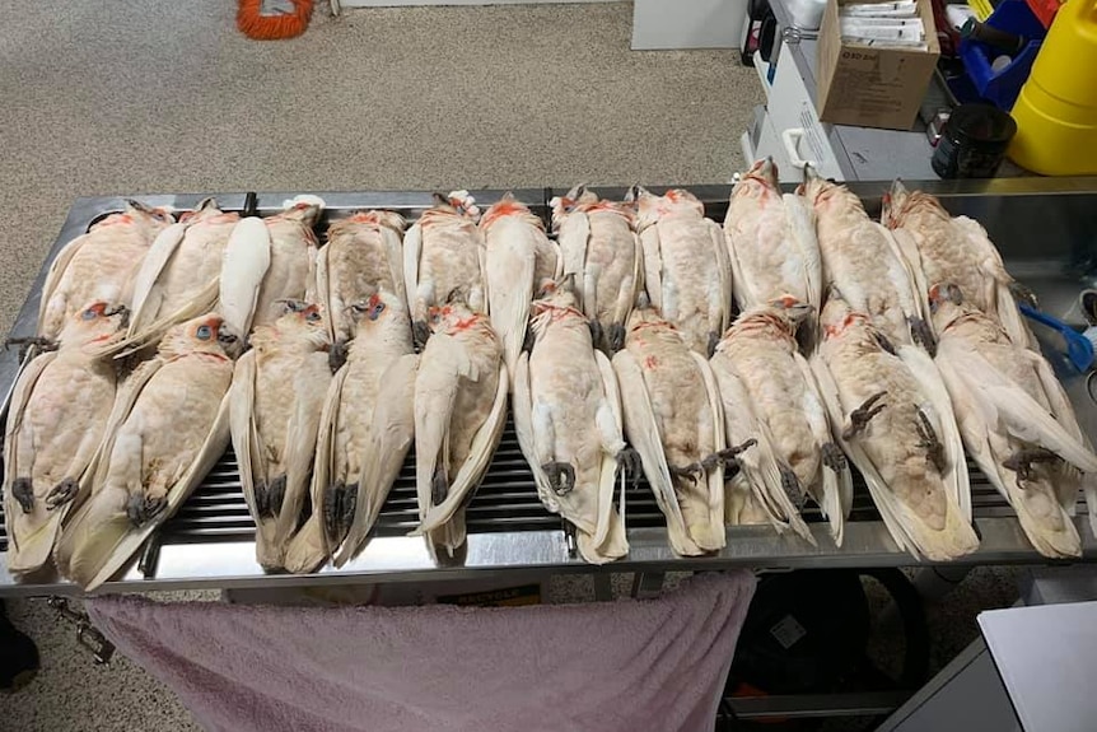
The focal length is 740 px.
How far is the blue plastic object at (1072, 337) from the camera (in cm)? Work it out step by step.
Edges: (1023, 303), (1086, 371)
Physical size ≈ 16.8 cm
Size in the image = √((1086 - 1023)² + (371 - 303)²) = 93 px
Depth = focal length × physical size / size in the image = 740 × 16.8 / 93 = 133.7 cm
